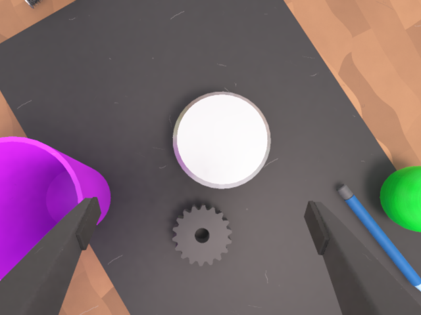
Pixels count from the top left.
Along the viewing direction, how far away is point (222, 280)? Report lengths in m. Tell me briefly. Point (222, 280) has a depth from the camera of 0.271 metres.
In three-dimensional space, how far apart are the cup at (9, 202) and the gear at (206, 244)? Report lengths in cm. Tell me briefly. The straight-line distance between the cup at (9, 202) and the gear at (206, 244) is 16.4 centimetres.
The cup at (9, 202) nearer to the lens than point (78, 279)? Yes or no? Yes.
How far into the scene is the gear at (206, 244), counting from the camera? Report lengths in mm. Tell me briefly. The gear at (206, 244) has a depth from the camera of 254 millimetres.
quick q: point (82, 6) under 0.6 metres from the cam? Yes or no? Yes.
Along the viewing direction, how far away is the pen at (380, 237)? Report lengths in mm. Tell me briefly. The z-distance from the camera to the pen at (380, 237) is 272 millimetres.
